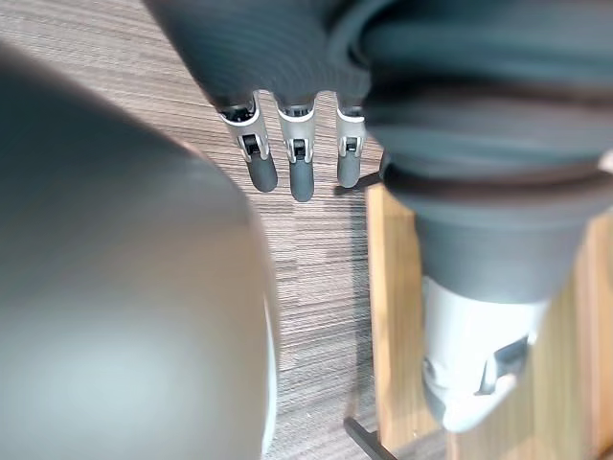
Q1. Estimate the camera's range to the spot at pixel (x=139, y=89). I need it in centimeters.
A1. 48.1 cm.

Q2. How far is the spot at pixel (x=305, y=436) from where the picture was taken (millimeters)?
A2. Close to 619 mm.

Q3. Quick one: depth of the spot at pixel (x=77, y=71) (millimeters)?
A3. Maybe 442 mm.

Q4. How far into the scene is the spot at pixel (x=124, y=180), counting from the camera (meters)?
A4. 0.088 m.

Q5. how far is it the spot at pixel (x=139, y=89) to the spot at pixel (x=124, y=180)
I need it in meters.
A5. My estimate is 0.511 m.

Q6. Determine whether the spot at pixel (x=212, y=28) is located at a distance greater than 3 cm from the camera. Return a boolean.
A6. true

